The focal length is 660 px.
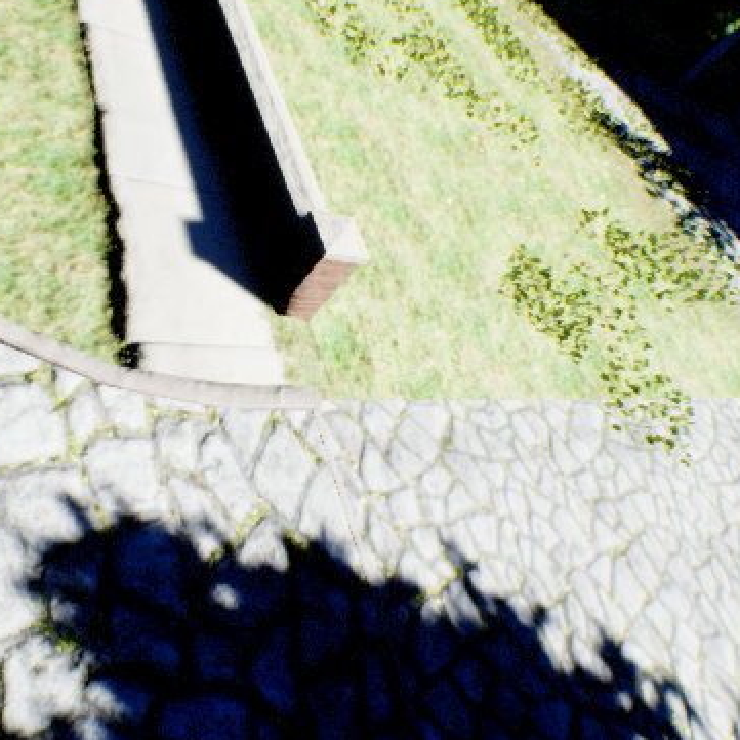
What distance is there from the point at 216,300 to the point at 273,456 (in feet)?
4.59

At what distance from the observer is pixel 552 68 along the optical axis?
14.9 metres

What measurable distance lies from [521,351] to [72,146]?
524 centimetres

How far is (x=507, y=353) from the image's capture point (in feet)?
25.0

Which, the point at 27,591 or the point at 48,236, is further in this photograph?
the point at 48,236

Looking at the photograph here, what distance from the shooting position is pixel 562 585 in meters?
6.14

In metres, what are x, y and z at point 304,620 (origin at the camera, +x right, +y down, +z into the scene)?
(-0.46, 1.64, 4.42)

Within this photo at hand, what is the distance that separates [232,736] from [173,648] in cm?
58

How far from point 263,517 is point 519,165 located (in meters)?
8.17

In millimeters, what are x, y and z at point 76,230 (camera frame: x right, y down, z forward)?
(-2311, -1099, 4813)

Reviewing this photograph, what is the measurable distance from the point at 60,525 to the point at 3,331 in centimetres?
136

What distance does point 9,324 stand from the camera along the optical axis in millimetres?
4081

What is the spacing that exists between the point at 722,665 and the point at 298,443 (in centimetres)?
467

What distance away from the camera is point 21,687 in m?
3.22

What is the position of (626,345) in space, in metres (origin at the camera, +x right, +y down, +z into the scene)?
(3.33, -0.37, 9.41)

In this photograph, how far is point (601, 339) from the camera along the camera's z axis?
9101 millimetres

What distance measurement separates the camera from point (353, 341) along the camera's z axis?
622 centimetres

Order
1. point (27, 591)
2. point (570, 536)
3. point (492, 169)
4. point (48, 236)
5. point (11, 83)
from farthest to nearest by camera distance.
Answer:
point (492, 169), point (570, 536), point (11, 83), point (48, 236), point (27, 591)

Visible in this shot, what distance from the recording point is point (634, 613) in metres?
6.51

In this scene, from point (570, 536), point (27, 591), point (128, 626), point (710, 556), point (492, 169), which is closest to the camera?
point (27, 591)

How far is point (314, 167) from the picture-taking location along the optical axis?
7.42 metres

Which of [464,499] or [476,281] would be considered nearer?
[464,499]

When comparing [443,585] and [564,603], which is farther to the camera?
[564,603]
